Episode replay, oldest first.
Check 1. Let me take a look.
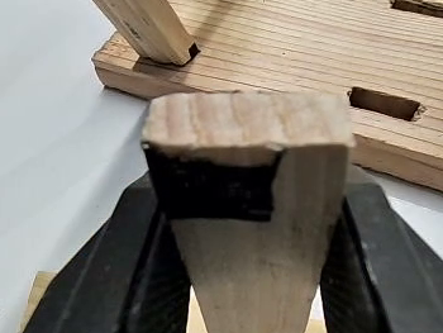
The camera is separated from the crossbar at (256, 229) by 67 millimeters.
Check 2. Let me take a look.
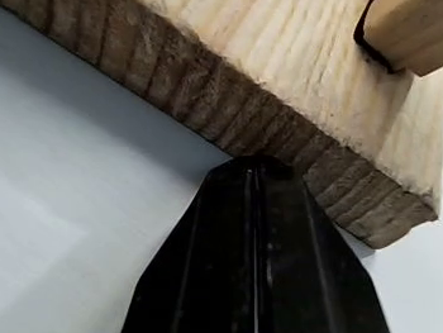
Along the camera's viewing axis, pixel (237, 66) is 76 millimeters out.
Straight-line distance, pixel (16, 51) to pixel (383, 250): 107 millimeters.
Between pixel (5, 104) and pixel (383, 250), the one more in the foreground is pixel (5, 104).
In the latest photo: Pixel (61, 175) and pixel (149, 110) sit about 26 millimeters from each other.
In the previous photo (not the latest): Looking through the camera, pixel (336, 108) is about 59 millimeters away.
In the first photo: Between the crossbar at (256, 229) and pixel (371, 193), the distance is 23 millimeters.
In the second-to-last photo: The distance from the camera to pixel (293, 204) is 63 millimeters.
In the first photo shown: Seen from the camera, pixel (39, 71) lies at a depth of 280 millimeters.
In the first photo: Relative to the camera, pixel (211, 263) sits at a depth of 75 millimeters.
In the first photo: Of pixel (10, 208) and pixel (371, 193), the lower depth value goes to pixel (371, 193).
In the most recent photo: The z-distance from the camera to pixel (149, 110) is 96 millimeters.
